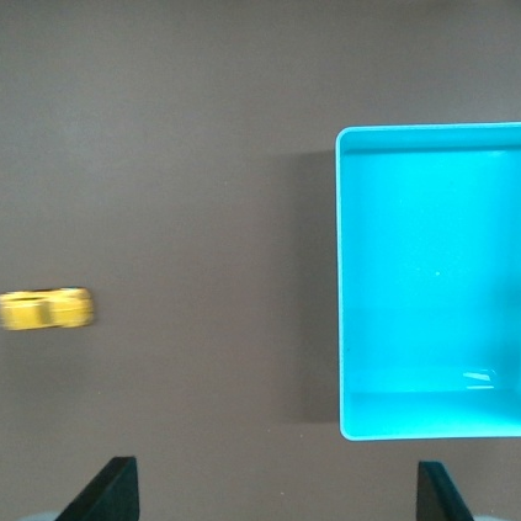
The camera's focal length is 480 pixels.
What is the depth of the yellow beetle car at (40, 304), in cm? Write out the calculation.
Actual size ≈ 4.6 cm
Endpoints: (40, 290), (42, 328)
Apparent size = √((42 - 40)² + (328 - 290)²) = 38 px
Distance = focal length × actual size / apparent size = 480 × 4.6 / 38 = 58.1 cm
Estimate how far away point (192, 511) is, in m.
0.635
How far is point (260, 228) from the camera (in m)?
0.557
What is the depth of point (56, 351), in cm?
59.3
